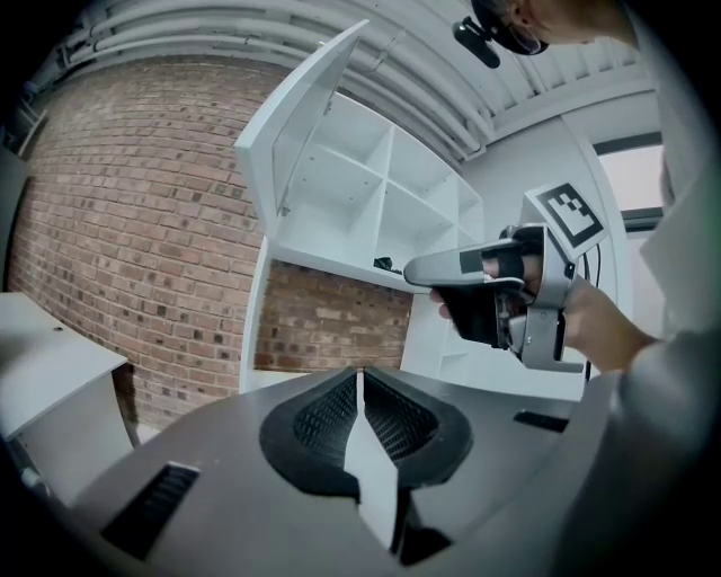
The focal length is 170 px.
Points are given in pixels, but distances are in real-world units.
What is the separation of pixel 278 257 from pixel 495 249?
60.7 centimetres

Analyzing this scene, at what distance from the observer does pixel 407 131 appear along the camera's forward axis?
1045mm

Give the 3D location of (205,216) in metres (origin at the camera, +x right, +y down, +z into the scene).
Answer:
(-0.609, -0.274, 0.512)

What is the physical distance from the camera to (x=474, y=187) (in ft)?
4.033

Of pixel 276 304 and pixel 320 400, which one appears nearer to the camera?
pixel 320 400

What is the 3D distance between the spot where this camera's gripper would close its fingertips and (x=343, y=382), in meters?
0.029

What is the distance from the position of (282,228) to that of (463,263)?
24.26 inches

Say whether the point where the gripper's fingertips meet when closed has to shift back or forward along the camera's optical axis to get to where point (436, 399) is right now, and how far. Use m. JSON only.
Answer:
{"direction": "back", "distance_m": 0.048}

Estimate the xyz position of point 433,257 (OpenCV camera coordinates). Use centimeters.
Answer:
(6.6, -2.6, 14.5)

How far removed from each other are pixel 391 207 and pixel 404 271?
61.4 cm

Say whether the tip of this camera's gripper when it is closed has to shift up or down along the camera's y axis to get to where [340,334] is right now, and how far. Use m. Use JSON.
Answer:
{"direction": "down", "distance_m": 0.175}

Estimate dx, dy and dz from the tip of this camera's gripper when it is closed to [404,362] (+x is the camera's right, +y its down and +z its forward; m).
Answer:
(0.229, 0.345, 0.715)

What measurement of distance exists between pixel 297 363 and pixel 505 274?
781 mm

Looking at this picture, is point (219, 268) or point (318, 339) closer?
point (219, 268)

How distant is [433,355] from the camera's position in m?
0.689

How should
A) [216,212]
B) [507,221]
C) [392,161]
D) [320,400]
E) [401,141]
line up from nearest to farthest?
[320,400] < [216,212] < [401,141] < [392,161] < [507,221]

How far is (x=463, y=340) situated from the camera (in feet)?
2.683

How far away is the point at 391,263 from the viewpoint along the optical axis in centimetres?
72.4

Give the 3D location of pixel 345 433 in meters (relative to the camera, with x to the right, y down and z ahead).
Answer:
(-0.009, 0.091, 0.086)

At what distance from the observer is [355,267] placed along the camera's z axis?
1.609ft

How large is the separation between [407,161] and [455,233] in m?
0.440

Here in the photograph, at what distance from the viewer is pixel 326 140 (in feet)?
2.128

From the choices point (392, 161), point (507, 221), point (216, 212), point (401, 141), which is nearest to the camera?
point (216, 212)

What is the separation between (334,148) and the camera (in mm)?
670

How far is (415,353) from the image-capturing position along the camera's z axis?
782mm

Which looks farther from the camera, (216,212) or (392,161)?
(392,161)

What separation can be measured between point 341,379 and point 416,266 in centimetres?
11.7
